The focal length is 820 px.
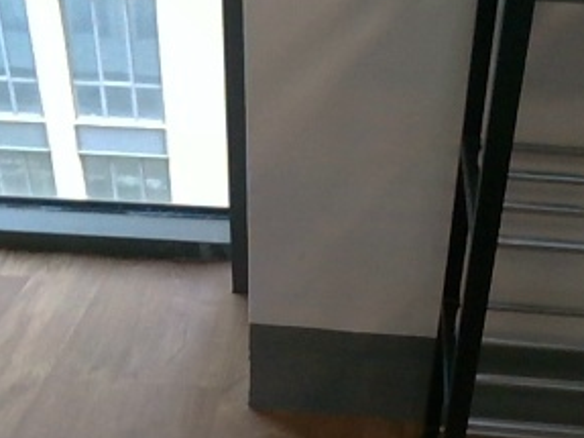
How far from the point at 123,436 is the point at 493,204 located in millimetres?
535

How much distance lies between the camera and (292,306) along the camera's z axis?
0.870 meters

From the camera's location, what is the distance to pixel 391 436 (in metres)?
0.876

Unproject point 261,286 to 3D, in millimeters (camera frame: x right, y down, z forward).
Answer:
(-32, 72, 865)

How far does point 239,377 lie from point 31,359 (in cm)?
26.4

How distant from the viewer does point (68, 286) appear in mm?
1164

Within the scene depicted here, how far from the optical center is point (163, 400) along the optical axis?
94.0 cm

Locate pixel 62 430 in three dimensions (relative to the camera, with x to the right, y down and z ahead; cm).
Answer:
(-25.7, 23.6, 89.7)

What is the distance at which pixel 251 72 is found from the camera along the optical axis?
742 millimetres

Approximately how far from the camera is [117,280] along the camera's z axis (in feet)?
3.868

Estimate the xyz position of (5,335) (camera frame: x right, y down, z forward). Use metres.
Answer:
(-0.372, 0.152, 1.058)

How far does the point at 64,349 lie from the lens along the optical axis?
1.028 meters

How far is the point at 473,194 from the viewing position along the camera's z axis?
1.939 ft

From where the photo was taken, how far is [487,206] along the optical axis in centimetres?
53.7
